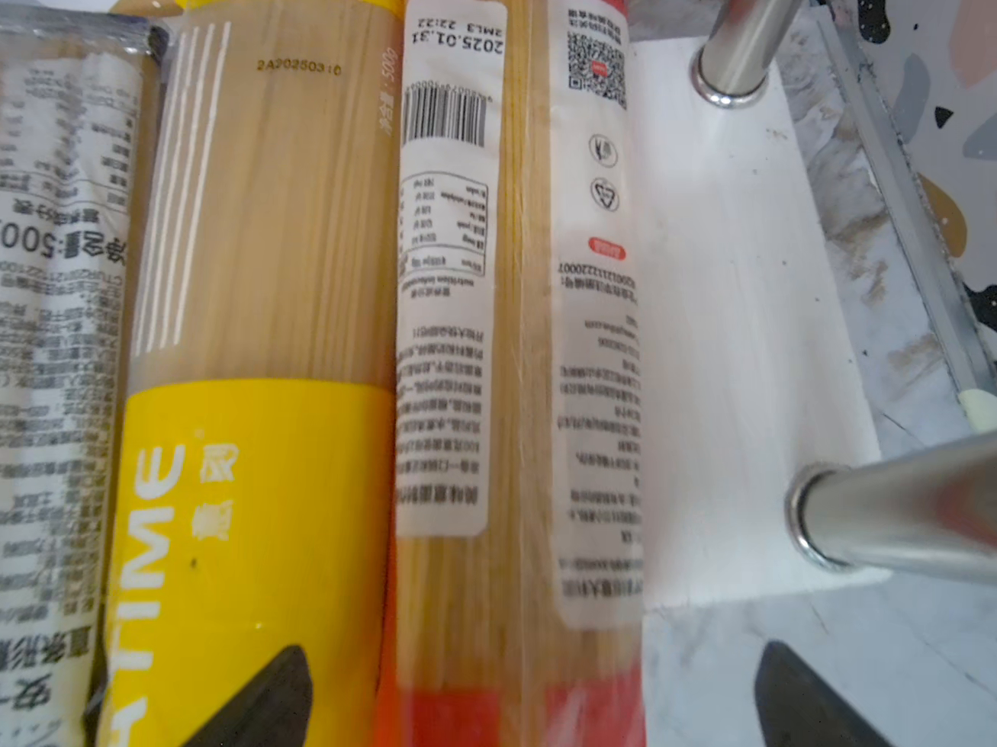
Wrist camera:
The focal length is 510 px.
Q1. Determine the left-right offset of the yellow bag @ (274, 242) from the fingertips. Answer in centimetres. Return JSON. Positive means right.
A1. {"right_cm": -7.3}

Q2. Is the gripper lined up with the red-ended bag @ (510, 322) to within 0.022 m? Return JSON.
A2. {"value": false}

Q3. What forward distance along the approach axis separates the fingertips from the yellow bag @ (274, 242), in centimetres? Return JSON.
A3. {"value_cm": 8.7}

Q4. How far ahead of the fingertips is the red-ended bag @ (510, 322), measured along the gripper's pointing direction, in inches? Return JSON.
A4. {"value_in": 2.6}

